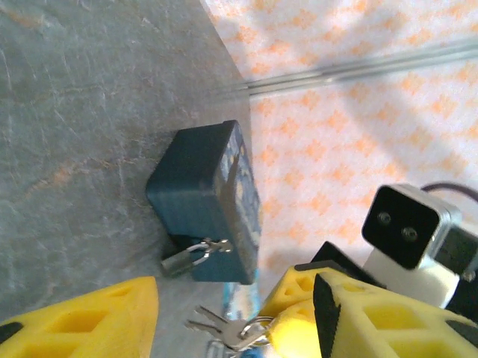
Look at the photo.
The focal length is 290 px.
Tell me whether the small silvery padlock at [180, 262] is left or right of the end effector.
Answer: left
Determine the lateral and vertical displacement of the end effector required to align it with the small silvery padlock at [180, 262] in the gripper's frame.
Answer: 6 cm left, 14 cm down
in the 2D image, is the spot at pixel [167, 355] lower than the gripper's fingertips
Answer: yes
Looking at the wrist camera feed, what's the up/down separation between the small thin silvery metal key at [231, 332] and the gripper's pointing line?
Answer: 6 cm down
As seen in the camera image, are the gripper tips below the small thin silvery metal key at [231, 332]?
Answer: no
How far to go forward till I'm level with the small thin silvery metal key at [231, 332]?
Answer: about 3 cm
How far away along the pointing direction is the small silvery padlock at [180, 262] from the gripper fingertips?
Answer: about 17 cm
